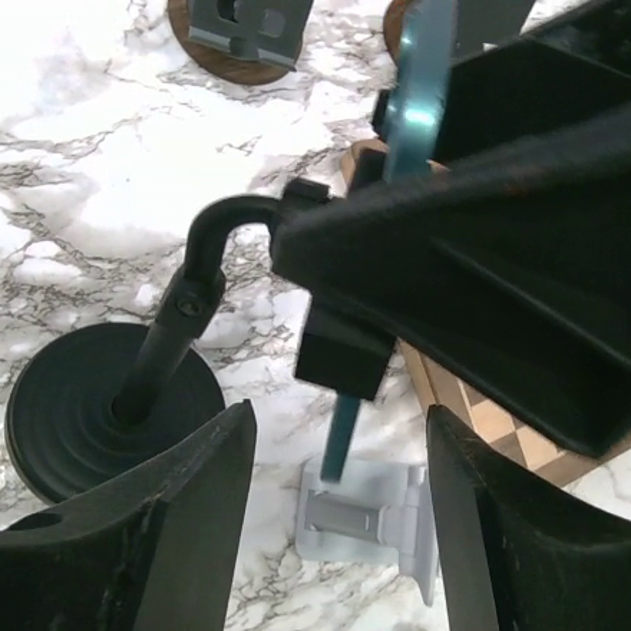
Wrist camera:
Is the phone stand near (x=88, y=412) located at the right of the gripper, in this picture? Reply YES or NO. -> NO
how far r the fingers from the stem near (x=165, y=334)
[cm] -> 9 cm
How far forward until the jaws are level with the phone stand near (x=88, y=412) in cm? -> 9 cm
